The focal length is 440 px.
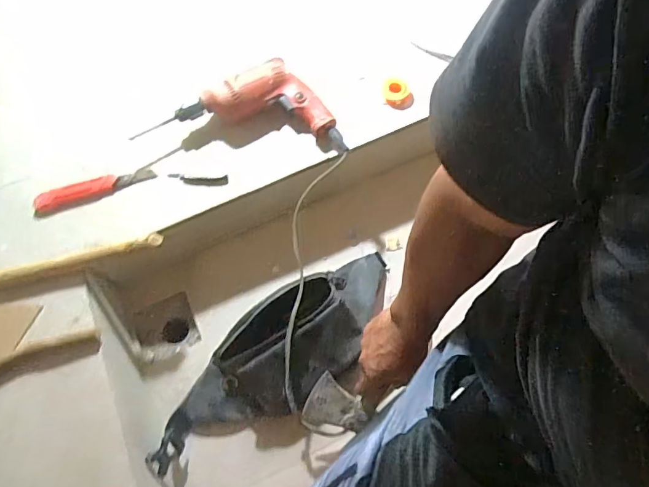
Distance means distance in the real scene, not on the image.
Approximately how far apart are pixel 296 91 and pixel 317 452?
58.8cm

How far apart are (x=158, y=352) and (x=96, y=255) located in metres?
0.200

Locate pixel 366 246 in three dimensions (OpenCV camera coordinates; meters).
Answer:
(0.078, 0.006, 0.816)

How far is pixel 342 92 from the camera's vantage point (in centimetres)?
106.8

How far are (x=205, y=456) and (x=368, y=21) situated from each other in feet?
2.940

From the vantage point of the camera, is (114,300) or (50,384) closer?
(50,384)

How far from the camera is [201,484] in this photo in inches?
27.51

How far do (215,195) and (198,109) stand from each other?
0.500 feet

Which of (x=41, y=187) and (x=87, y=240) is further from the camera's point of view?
(x=41, y=187)

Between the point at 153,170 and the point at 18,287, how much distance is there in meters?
0.265

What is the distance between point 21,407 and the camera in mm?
657

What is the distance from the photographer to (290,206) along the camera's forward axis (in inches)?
30.64

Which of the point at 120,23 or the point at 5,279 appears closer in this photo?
the point at 5,279

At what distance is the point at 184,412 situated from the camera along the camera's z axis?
27.69 inches

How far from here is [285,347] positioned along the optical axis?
0.672m

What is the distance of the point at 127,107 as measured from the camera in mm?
1025

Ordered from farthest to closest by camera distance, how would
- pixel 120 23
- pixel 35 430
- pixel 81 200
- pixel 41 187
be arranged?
pixel 120 23 → pixel 41 187 → pixel 81 200 → pixel 35 430

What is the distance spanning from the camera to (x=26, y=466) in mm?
622

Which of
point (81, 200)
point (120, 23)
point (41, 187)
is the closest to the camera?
point (81, 200)

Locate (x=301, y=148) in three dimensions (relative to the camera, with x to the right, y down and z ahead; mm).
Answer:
(-39, -164, 762)

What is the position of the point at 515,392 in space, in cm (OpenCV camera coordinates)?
(17.2, 13.4, 39.4)

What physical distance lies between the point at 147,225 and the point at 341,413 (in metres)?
0.416

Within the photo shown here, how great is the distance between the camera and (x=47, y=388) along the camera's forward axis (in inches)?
26.76
